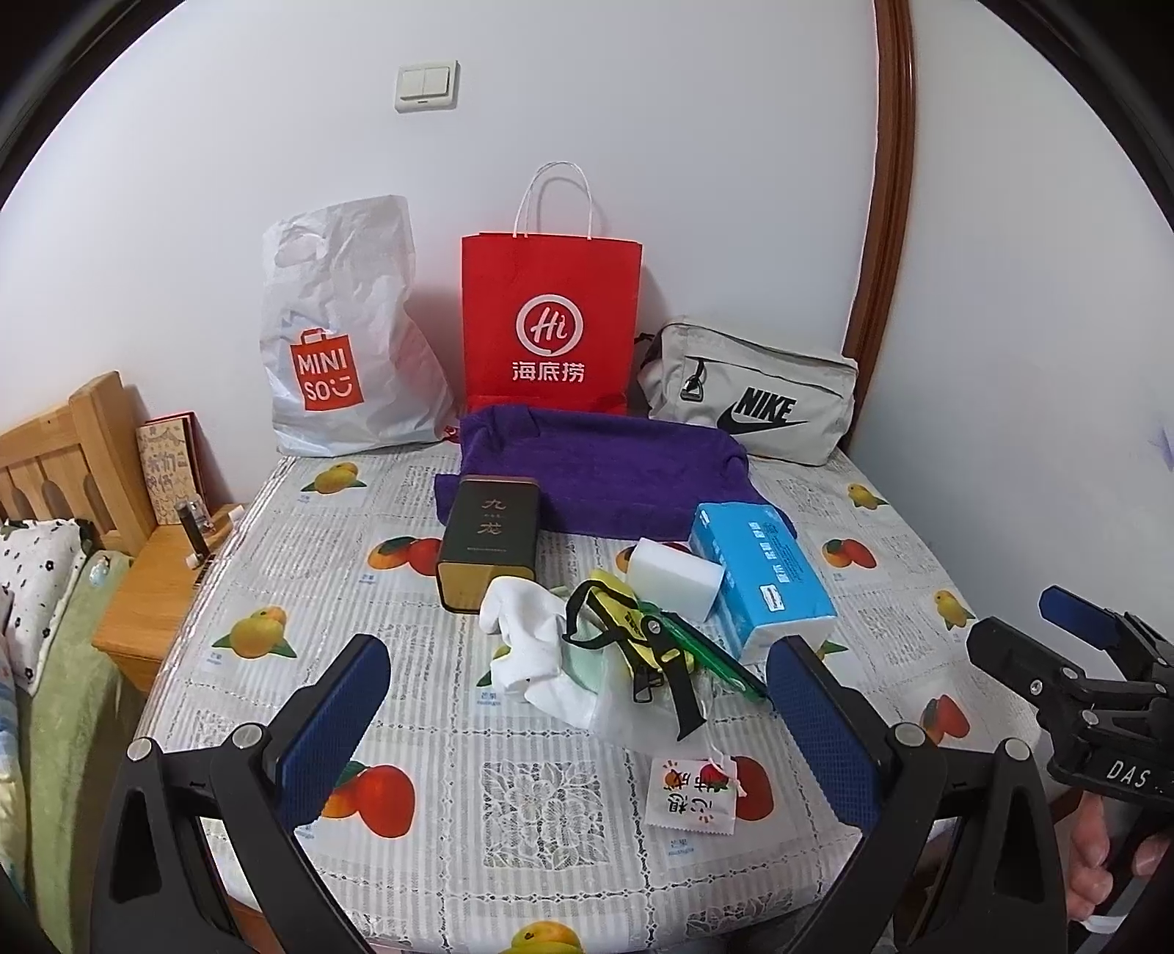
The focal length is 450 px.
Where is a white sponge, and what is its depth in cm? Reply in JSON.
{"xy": [679, 581], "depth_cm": 37.1}
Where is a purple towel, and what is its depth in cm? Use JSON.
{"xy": [621, 478], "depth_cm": 55.3}
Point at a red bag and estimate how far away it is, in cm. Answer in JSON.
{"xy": [548, 306], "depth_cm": 53.1}
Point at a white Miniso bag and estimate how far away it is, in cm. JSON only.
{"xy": [356, 379], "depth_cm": 46.4}
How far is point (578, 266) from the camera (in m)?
0.503
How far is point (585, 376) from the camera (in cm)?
59.4
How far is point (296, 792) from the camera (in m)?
0.057
